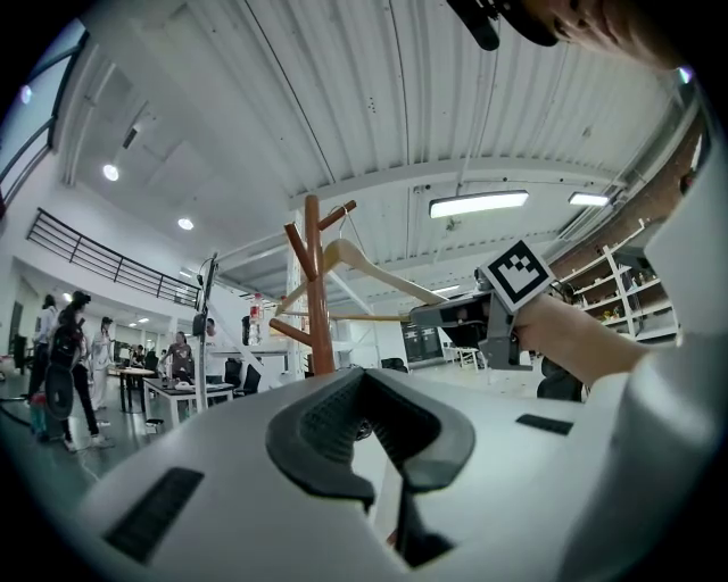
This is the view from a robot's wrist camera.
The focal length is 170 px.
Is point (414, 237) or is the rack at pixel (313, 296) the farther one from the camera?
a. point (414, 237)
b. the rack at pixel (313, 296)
a. point (414, 237)
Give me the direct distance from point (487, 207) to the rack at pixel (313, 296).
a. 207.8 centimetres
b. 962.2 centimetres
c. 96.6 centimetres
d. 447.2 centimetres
a. 207.8 centimetres
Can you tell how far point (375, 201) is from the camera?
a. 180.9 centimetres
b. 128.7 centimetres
a. 180.9 centimetres
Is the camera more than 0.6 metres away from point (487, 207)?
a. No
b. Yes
b. Yes
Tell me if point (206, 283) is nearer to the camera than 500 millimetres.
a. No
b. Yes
a. No
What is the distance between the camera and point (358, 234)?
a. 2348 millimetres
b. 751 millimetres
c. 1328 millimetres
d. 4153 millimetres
a. 2348 millimetres
